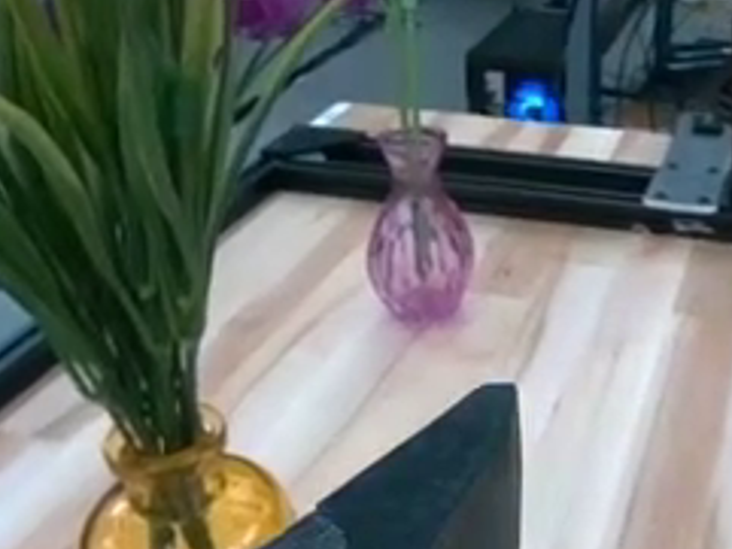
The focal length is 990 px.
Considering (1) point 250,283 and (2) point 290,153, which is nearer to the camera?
(1) point 250,283

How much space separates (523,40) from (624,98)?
0.525 m

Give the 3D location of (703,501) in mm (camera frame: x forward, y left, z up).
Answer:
(430, -153, -105)

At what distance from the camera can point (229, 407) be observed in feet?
1.771

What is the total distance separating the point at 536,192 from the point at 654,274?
12.7 centimetres

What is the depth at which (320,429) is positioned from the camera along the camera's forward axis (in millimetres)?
514

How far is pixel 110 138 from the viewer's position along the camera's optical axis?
0.238 metres

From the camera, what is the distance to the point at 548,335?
1.857ft

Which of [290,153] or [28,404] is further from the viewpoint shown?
[290,153]

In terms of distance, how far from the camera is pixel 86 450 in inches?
20.43

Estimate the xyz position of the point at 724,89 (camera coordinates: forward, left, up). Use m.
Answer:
(0.634, -0.242, 0.127)

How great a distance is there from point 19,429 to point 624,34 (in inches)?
104.98

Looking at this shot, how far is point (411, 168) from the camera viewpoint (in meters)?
0.557

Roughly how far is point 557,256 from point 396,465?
0.581 meters

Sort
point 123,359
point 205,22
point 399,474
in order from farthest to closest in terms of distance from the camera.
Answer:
point 123,359, point 205,22, point 399,474

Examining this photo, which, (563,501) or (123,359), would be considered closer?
(123,359)

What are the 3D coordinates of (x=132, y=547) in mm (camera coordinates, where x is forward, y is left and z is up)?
(311, 66, -80)

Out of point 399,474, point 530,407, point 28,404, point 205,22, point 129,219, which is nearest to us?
point 399,474

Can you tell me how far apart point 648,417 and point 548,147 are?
1.224 feet

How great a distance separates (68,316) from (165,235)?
3.8 cm

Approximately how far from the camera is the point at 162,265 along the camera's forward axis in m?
0.256

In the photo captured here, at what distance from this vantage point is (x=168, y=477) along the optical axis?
302mm

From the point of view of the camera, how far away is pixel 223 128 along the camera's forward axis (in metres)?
0.234
